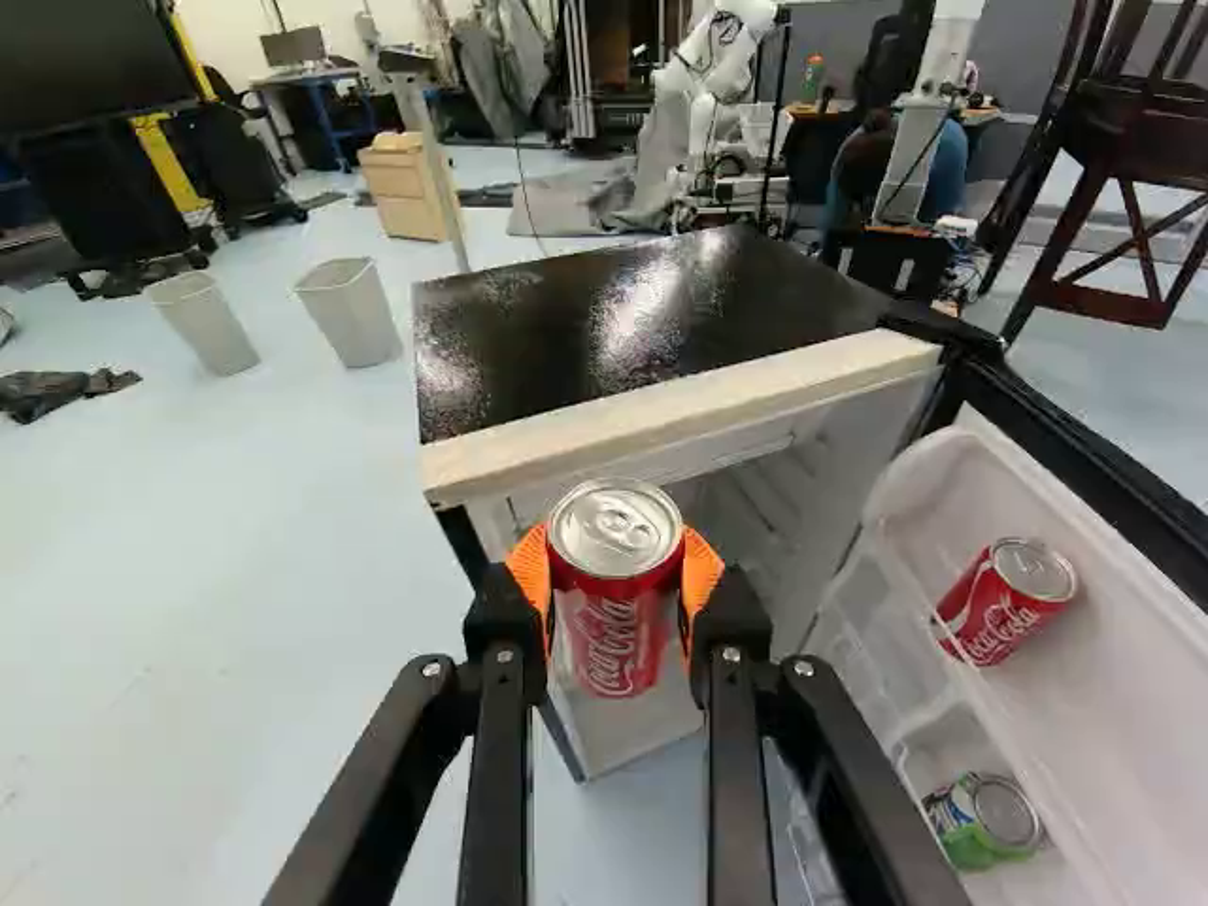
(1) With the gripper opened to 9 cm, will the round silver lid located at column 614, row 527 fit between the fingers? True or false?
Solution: True
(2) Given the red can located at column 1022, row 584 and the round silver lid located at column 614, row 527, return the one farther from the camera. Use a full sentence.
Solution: Between the red can located at column 1022, row 584 and the round silver lid located at column 614, row 527, the one lying at greater depth is the red can.
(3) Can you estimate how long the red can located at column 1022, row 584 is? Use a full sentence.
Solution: From one end to the other, the red can located at column 1022, row 584 is roughly 10.8 cm.
